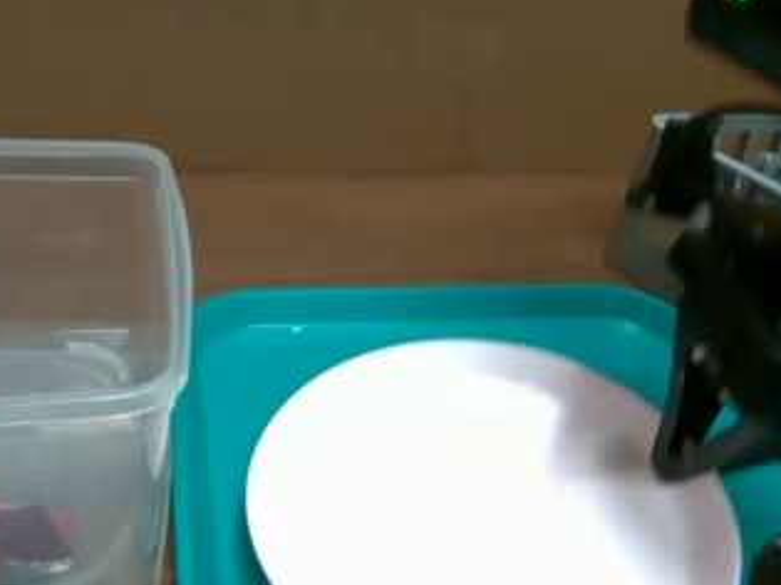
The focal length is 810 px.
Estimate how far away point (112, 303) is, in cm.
39.1
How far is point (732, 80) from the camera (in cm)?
70.0
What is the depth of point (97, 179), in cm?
35.4
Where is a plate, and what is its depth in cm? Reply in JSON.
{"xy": [492, 561], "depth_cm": 31.0}
